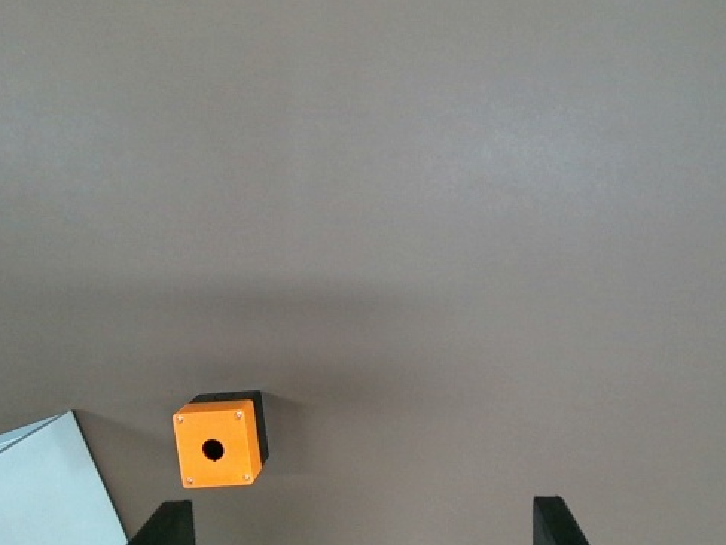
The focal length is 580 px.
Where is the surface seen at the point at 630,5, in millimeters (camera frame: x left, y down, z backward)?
(-254, -254, -537)

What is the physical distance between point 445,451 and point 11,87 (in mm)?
581

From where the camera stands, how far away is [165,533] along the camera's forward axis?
0.440 ft

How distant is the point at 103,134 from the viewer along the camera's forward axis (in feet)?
1.98

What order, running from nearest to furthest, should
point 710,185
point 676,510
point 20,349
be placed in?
1. point 710,185
2. point 676,510
3. point 20,349

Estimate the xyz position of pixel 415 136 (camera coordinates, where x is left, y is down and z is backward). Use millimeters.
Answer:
(-53, -134, -572)

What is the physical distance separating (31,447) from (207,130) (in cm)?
34.9

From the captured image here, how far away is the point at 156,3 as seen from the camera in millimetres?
584

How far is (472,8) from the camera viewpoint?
553mm

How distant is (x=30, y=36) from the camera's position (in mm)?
600

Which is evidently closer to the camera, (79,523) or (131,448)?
(79,523)

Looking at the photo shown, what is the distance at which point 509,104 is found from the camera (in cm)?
55.9

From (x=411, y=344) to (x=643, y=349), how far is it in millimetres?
240

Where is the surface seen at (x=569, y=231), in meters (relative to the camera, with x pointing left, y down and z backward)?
(-0.207, -0.041, -0.567)

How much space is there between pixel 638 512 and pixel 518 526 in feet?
0.43

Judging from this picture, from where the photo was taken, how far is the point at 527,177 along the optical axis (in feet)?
1.85

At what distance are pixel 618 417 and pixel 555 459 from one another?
0.260 ft

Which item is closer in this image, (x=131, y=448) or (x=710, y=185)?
(x=710, y=185)

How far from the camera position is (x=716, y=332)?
56.2 centimetres

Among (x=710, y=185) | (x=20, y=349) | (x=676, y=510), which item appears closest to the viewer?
(x=710, y=185)

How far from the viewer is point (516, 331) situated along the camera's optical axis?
22.93 inches

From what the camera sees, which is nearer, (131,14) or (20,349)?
(131,14)

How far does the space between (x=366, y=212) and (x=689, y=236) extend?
0.33m
